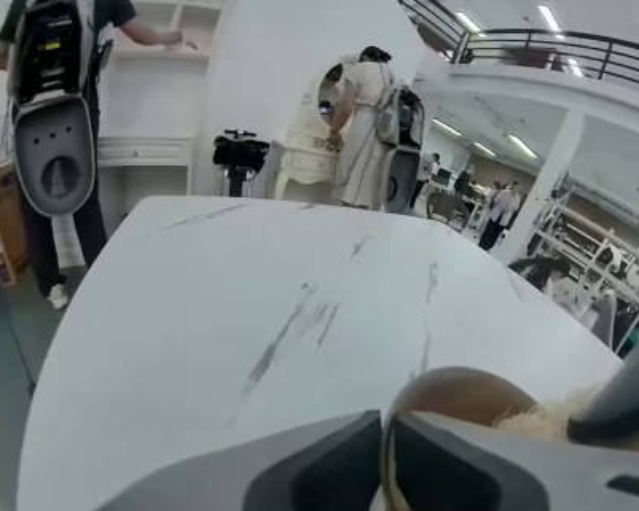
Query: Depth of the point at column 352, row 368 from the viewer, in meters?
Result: 0.165 meters
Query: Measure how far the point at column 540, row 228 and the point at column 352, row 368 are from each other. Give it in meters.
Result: 3.799 meters
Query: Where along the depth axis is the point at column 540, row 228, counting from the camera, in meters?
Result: 2.454 meters
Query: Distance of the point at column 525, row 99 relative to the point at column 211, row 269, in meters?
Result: 4.405 meters
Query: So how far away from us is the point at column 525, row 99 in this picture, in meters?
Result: 2.457 meters
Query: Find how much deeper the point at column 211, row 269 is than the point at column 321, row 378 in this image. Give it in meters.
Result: 0.098 meters
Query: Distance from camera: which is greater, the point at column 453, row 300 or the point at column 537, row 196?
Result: The point at column 537, row 196
